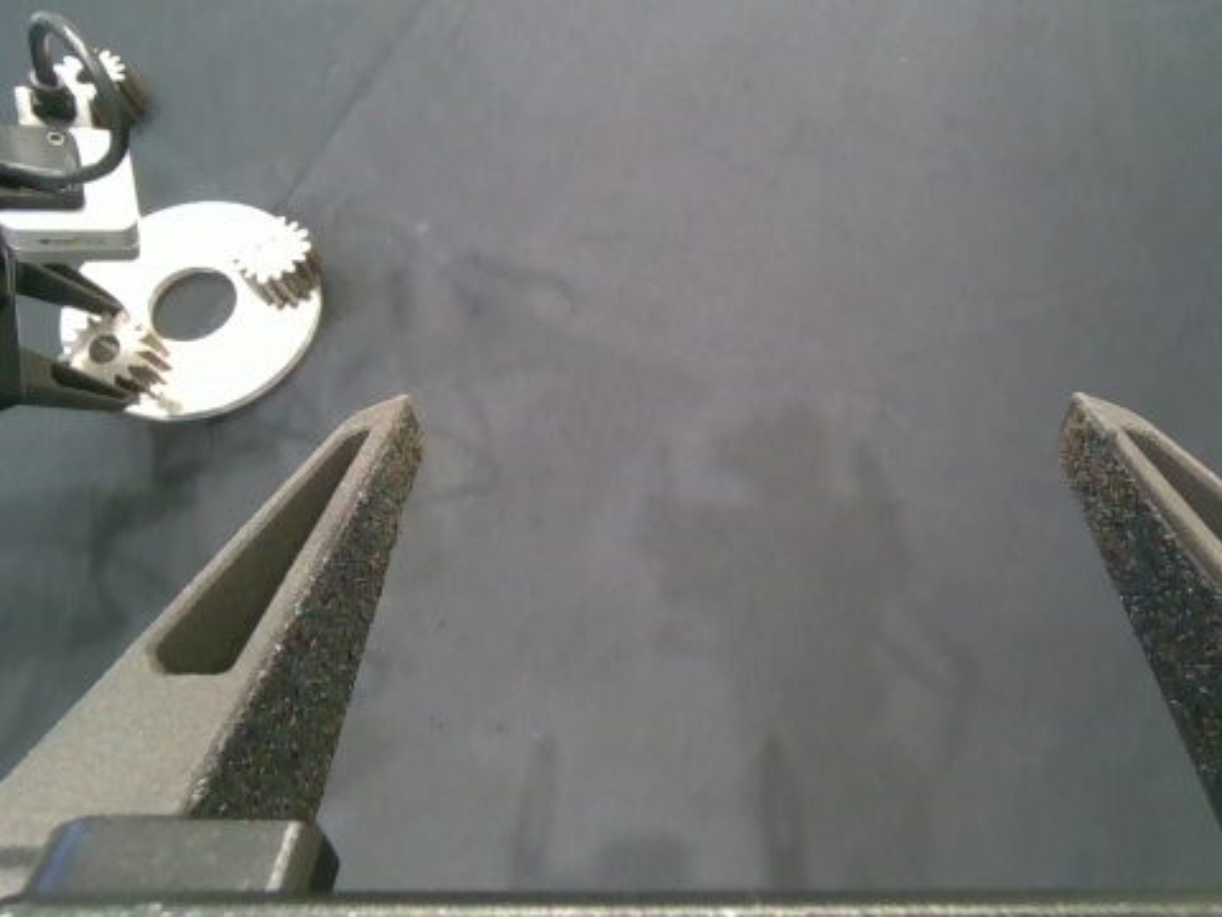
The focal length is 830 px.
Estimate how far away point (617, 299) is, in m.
0.482
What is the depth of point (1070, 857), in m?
0.381
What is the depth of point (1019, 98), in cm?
55.1
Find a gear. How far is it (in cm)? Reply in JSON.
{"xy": [281, 268], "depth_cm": 44.8}
